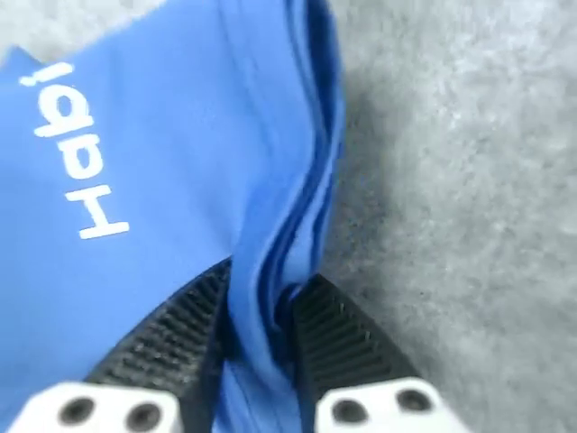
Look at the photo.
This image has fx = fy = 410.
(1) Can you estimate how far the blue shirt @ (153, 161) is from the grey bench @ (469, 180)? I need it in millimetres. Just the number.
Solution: 104
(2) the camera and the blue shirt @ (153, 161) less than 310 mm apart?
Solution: Yes.
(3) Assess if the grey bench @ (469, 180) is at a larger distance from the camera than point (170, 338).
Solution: Yes.
